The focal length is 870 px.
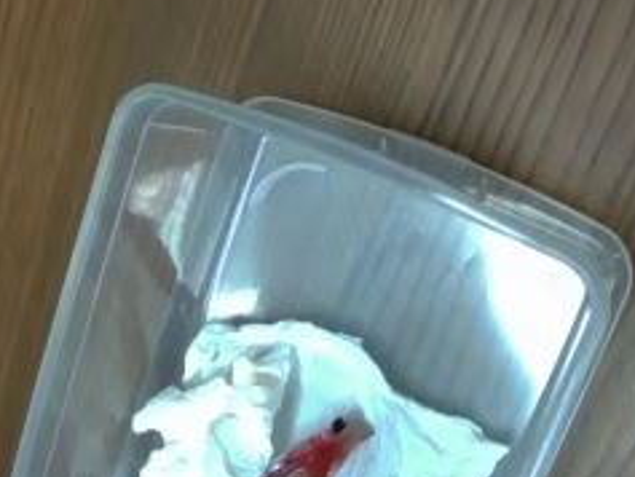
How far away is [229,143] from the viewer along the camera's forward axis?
400 millimetres

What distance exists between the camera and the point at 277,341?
395 mm

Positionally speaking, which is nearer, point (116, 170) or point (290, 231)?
point (116, 170)

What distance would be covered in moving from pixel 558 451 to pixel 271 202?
0.165 meters

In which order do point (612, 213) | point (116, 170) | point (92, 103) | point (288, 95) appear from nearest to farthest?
point (116, 170), point (612, 213), point (288, 95), point (92, 103)

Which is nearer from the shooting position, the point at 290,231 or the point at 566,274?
the point at 566,274

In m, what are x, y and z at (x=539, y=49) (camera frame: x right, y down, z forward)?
(0.088, -0.074, 0.354)

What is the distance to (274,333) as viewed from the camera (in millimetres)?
396

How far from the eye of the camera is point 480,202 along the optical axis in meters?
0.363

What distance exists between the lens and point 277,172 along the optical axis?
400 millimetres

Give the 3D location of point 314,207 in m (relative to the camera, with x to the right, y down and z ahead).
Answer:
(-0.002, -0.013, 0.394)

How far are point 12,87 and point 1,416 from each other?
187mm

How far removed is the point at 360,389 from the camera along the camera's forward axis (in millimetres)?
383

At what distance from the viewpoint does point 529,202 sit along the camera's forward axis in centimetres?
35.8

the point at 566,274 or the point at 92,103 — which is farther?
the point at 92,103

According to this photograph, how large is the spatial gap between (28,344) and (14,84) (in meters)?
0.142

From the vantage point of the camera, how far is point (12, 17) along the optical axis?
0.461m

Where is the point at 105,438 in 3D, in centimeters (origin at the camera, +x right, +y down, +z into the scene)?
(-10.6, 10.0, 42.5)

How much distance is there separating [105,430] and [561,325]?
0.222 metres

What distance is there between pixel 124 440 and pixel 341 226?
0.160 meters

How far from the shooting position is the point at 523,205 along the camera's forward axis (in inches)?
14.12

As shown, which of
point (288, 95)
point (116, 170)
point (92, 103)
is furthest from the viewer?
point (92, 103)

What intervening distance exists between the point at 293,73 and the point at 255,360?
0.429ft
